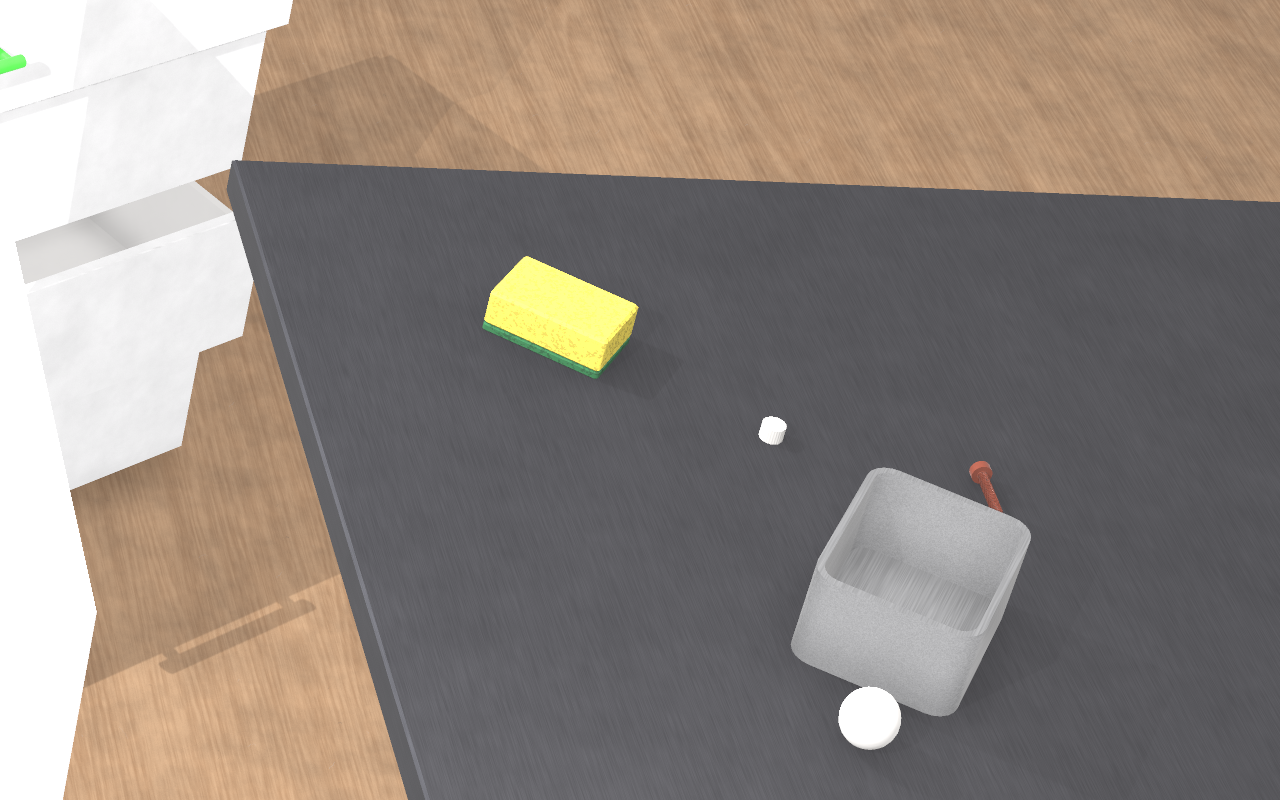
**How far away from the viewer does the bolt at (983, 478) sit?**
about 263cm

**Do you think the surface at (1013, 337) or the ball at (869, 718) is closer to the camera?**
the ball at (869, 718)

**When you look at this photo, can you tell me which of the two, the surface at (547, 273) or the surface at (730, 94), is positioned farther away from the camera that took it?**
the surface at (730, 94)

